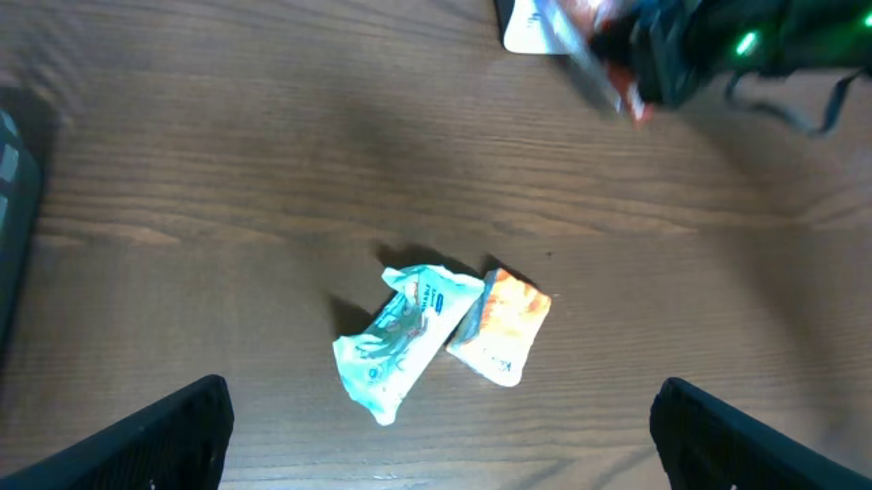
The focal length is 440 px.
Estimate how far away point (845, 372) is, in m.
0.417
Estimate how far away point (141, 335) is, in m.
0.300
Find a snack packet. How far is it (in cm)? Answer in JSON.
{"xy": [383, 355], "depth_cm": 29.6}
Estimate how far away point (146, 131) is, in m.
0.337
